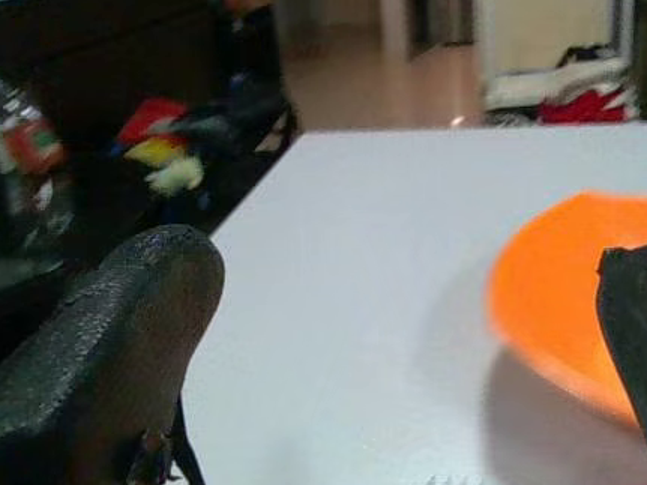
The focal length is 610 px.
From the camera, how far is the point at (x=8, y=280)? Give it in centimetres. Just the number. 101.4
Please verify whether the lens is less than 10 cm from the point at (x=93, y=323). yes
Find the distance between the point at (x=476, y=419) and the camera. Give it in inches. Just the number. 11.3
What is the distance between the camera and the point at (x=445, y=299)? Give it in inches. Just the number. 14.9
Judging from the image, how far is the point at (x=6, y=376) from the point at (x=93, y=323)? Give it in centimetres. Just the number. 1.0
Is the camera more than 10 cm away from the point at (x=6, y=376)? no
